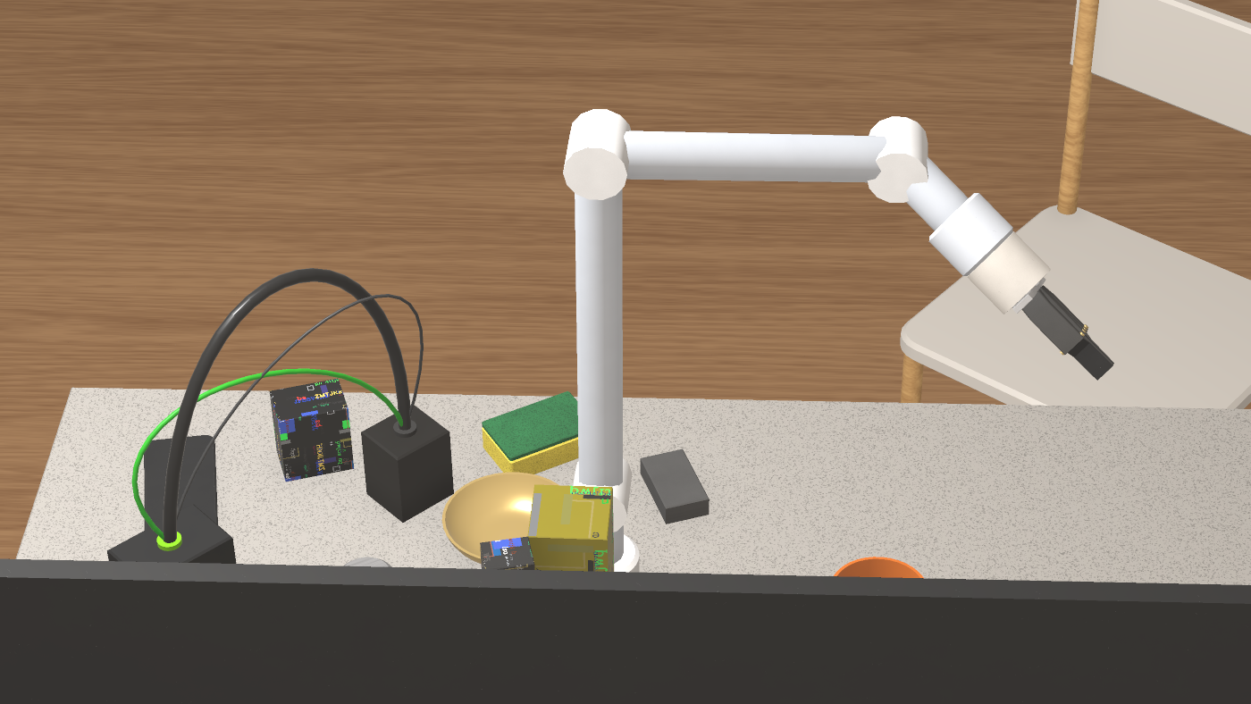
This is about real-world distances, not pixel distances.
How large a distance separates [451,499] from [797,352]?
5.706ft

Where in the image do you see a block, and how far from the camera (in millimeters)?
(675, 486), 2681 millimeters

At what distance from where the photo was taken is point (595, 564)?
2.37 meters

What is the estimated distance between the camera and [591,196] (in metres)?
2.29

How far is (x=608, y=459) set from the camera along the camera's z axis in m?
2.49

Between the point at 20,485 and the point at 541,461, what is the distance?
5.266 ft

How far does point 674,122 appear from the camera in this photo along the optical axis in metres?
4.86

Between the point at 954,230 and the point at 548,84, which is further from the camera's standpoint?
the point at 548,84

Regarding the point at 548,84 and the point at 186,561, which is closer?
the point at 186,561

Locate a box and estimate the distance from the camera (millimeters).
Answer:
(312, 430), 2696 millimeters

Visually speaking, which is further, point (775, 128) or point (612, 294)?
point (775, 128)

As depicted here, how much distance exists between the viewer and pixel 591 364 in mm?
2420

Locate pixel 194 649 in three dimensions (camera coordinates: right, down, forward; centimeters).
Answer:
(-32.8, 22.6, 202.9)

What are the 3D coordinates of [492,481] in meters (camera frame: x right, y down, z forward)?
(-0.133, 0.130, 2.683)

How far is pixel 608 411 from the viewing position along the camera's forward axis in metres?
2.46

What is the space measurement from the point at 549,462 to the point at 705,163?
20.36 inches

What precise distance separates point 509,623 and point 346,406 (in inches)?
29.08

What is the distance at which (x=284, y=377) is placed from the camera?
14.075ft

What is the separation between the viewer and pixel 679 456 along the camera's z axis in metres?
2.72
